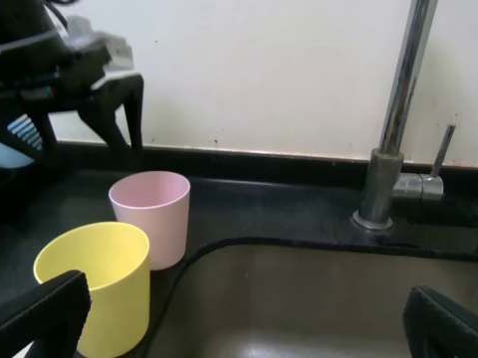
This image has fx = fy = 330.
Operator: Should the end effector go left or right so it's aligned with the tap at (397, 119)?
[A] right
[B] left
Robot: A
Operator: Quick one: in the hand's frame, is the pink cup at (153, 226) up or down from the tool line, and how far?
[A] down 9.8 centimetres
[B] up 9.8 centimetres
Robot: A
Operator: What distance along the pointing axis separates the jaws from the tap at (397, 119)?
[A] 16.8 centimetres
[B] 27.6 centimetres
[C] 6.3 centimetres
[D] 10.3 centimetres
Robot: B
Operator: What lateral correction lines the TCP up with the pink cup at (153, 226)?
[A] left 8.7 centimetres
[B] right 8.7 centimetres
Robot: A
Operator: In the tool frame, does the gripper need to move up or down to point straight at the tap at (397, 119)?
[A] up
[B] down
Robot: B
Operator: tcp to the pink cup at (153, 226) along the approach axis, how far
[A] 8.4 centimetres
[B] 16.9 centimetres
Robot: B
